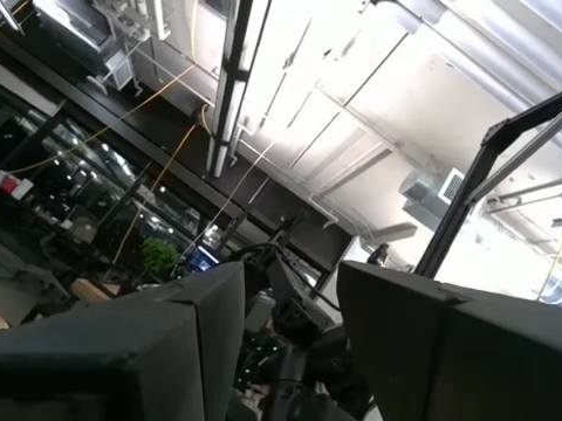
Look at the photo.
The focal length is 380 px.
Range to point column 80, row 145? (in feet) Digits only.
15.3

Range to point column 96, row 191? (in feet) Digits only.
15.1

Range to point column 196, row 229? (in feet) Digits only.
16.7

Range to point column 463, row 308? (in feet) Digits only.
0.2

